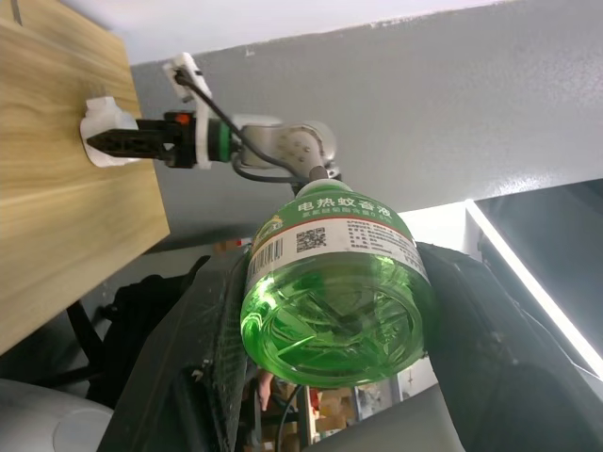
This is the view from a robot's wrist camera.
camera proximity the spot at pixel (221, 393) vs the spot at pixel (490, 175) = the spot at pixel (221, 393)
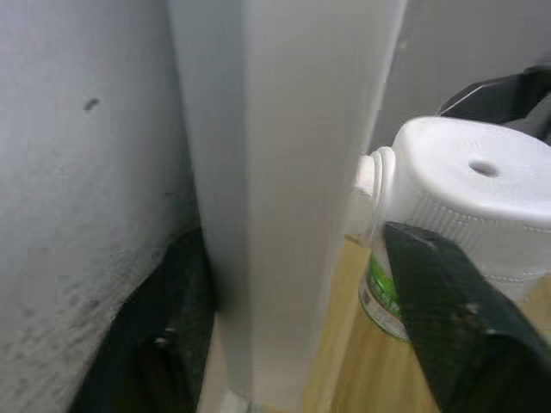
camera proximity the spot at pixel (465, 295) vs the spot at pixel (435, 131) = the spot at pixel (465, 295)
